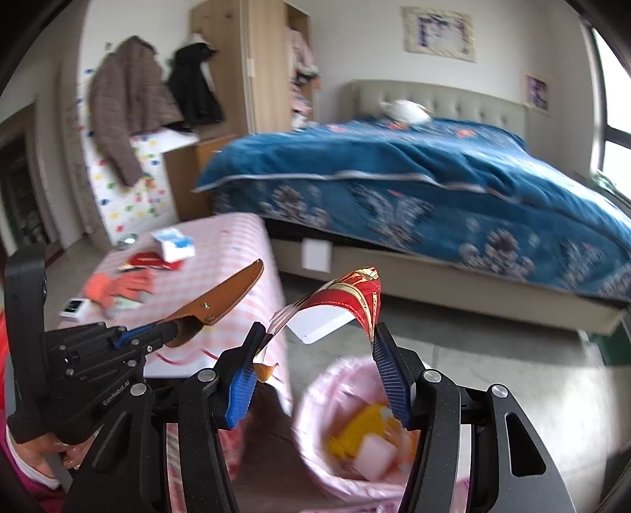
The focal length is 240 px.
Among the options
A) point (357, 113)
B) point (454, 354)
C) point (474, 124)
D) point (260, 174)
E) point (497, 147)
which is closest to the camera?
point (260, 174)

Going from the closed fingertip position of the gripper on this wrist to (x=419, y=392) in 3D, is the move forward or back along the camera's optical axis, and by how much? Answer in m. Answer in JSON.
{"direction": "back", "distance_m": 0.057}

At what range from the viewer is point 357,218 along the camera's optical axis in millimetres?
622

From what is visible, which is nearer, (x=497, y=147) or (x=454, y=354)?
(x=454, y=354)

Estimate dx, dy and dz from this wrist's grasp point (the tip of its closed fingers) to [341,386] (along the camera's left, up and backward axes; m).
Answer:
(-0.041, -0.182, -0.284)

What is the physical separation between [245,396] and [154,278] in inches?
16.03

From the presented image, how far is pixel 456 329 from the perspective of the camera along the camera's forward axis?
30.24 inches

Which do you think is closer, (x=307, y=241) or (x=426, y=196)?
(x=426, y=196)

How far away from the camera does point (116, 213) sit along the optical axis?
118.6cm

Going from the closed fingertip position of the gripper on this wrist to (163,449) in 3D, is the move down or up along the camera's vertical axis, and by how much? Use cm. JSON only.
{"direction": "down", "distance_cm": 2.2}

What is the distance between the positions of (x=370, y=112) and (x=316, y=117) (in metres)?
0.622

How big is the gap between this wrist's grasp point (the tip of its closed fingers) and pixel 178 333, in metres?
0.121

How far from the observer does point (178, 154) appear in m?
1.349

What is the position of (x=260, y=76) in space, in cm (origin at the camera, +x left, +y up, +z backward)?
(43.2, 142.4, -135.6)

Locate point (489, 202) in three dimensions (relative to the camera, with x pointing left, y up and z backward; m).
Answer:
(-0.397, 0.154, -0.450)

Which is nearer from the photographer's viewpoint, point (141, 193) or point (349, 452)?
point (349, 452)

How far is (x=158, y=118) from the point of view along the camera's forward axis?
3.744ft

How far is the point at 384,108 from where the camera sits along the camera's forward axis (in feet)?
5.639

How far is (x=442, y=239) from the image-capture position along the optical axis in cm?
55.6

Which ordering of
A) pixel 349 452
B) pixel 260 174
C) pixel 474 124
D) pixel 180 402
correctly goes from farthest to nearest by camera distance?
pixel 474 124 > pixel 260 174 > pixel 349 452 > pixel 180 402

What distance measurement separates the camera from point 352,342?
2.532 feet

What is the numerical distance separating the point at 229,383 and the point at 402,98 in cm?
255.0

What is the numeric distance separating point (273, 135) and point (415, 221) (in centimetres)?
55.5

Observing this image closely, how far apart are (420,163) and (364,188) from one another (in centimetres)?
15.2

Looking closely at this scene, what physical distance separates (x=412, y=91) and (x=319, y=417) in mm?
2560

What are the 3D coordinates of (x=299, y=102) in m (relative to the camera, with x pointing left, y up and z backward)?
(0.195, 1.650, -2.008)

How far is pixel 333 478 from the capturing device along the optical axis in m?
0.247
